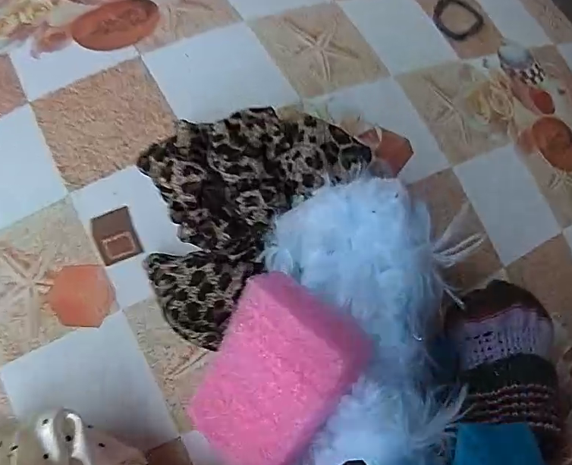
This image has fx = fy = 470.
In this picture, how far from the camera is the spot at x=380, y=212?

16.4 centimetres

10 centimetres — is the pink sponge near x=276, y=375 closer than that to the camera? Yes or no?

no

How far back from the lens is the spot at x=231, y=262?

18.4 centimetres

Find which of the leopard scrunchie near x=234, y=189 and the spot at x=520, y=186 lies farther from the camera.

the spot at x=520, y=186

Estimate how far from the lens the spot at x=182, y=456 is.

18.5 centimetres

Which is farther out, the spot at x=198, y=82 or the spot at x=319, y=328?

the spot at x=198, y=82

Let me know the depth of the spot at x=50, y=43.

23.5 centimetres

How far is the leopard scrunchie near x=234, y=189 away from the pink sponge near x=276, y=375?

7.4 centimetres

